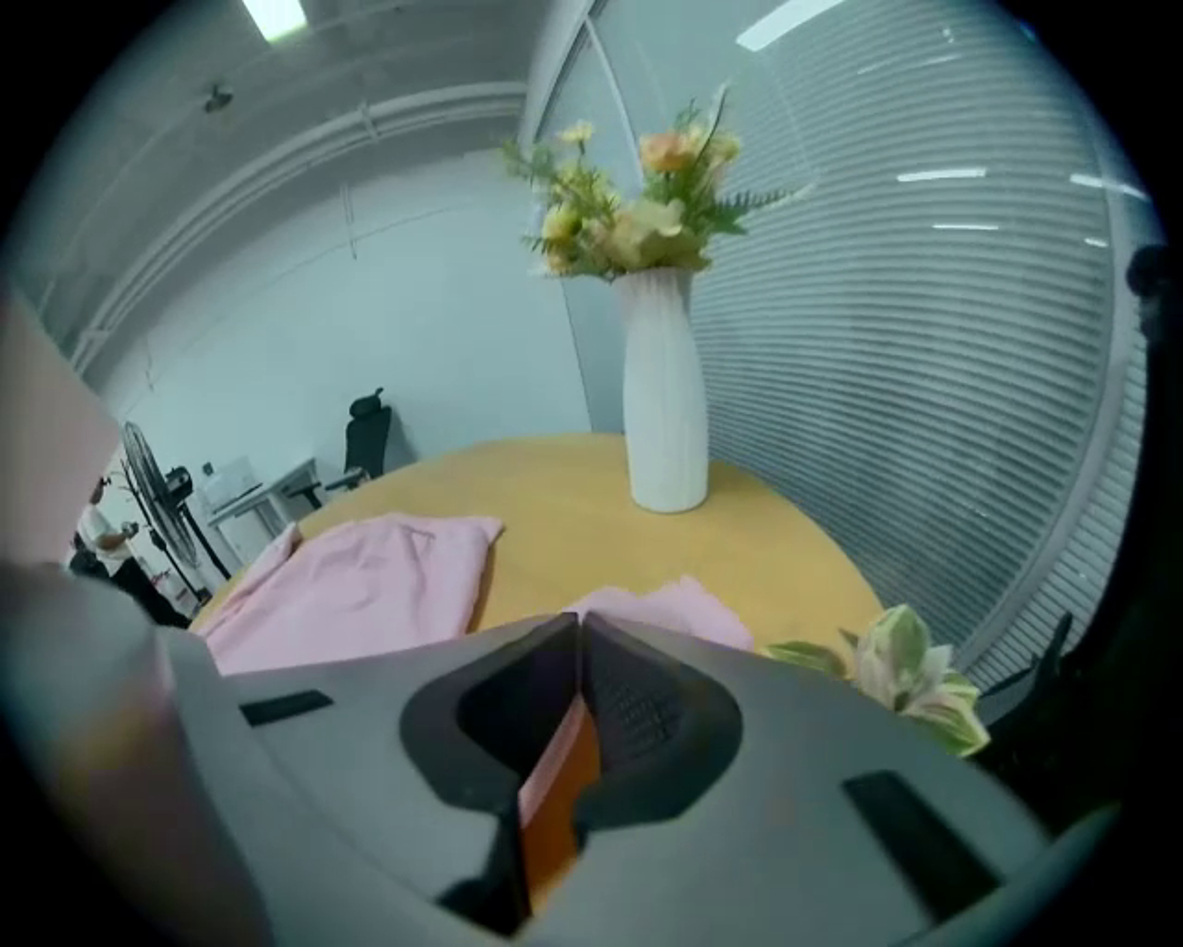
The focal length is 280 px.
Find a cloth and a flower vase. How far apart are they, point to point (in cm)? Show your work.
Cloth: at (389, 583), depth ~ 24.6 cm
Flower vase: at (662, 370), depth ~ 23.7 cm
Gap in the image plane ~ 34.3 cm
Depth gap = 24.6 - 23.7 = 0.9 cm
Total distance = sqrt(gap in the image plane**2 + depth gap**2) = sqrt(34.3**2 + 0.9**2) = 34.3 cm
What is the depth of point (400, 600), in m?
0.23
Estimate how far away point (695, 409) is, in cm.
24.7
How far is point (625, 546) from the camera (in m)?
0.26
